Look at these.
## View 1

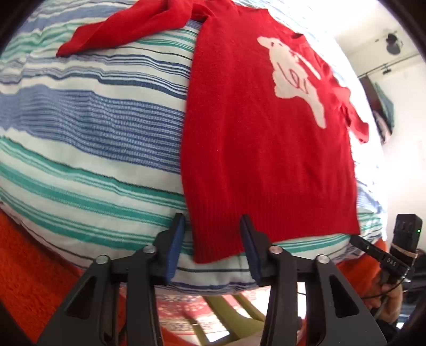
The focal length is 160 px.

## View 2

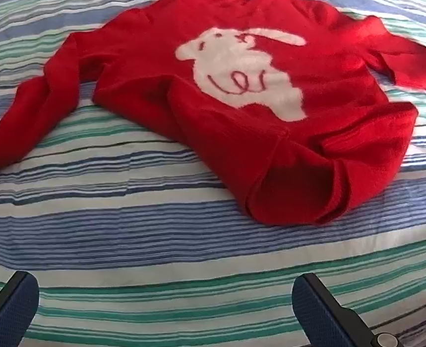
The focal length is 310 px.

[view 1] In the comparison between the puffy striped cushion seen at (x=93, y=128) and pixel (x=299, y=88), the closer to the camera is the puffy striped cushion seen at (x=93, y=128).
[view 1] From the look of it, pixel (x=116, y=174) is 9.8cm from the camera.
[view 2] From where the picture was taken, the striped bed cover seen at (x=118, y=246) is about 22.8cm away.
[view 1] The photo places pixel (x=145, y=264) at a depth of 6.4cm.
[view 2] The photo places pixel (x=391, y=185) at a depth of 26.7cm.
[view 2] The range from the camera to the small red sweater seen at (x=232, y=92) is 32.4cm.
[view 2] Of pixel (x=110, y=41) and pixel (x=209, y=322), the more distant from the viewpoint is pixel (x=110, y=41).
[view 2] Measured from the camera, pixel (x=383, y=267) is 21.7cm away.
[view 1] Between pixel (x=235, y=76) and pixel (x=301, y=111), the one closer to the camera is pixel (x=235, y=76).
